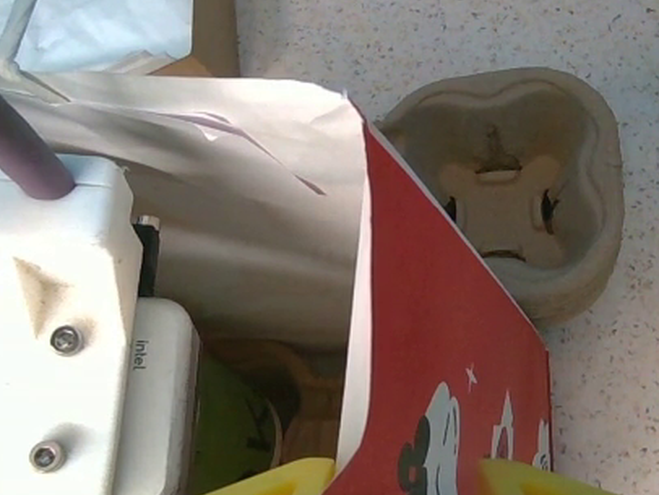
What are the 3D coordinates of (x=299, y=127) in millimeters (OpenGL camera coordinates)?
(-5, 20, -105)

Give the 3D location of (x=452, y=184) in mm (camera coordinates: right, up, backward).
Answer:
(60, 31, -306)

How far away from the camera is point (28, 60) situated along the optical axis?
455 millimetres

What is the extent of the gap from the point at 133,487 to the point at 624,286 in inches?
10.55

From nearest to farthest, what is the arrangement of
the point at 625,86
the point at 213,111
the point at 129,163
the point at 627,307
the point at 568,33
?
the point at 213,111
the point at 129,163
the point at 627,307
the point at 625,86
the point at 568,33

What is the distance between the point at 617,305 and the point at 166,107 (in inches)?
10.54

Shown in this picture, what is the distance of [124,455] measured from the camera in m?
0.12

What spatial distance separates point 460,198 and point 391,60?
14.3 centimetres

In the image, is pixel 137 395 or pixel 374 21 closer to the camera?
pixel 137 395

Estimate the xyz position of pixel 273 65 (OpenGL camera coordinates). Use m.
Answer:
(-0.038, 0.125, -0.444)

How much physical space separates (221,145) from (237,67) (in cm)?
35.1

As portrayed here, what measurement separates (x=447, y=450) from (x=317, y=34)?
371 millimetres

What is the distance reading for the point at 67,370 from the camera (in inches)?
4.63

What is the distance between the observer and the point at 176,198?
154 millimetres

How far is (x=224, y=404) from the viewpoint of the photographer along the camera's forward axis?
25.4 cm

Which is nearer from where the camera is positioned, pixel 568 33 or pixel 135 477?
pixel 135 477

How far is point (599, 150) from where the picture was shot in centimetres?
24.6

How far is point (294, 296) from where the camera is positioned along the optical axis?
237 millimetres

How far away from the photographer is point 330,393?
30.7cm

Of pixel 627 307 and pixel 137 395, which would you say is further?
pixel 627 307

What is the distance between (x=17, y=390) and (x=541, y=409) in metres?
0.20

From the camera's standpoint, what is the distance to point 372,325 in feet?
0.28

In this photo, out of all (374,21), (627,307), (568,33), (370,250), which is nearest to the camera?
(370,250)
